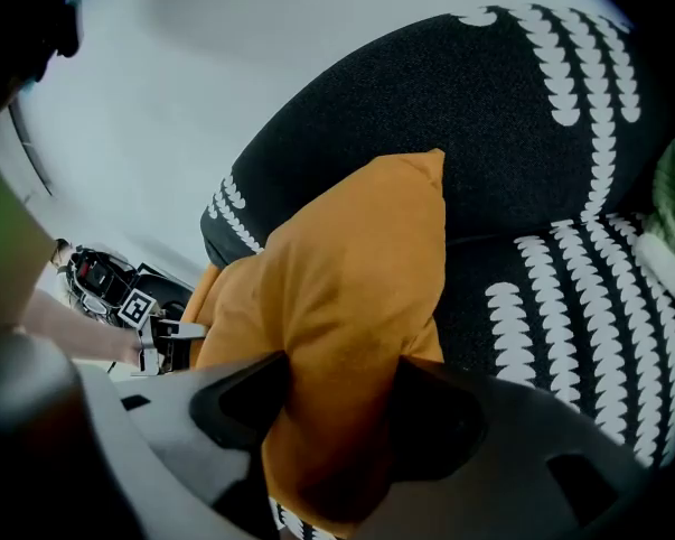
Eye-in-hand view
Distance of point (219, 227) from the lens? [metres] Approx. 0.367 metres.
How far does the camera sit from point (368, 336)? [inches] Approx. 3.0 inches.
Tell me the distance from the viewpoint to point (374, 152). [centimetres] Approx. 17.4 centimetres.
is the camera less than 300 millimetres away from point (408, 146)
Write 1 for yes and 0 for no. 1
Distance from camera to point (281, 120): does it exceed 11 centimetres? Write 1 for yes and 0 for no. 1
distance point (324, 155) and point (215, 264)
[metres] Approx. 0.505 metres.
